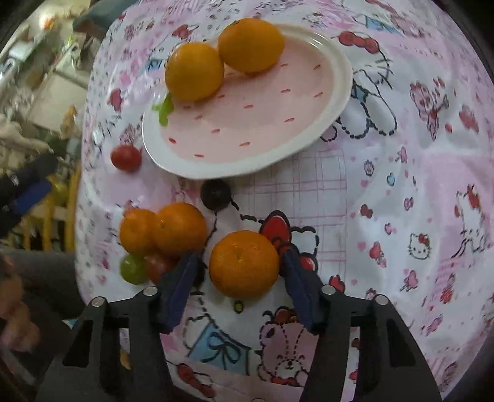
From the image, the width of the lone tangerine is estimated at 4.1 cm.
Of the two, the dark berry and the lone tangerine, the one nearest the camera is the lone tangerine.
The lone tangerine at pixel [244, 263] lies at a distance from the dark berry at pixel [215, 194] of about 6.2 cm.
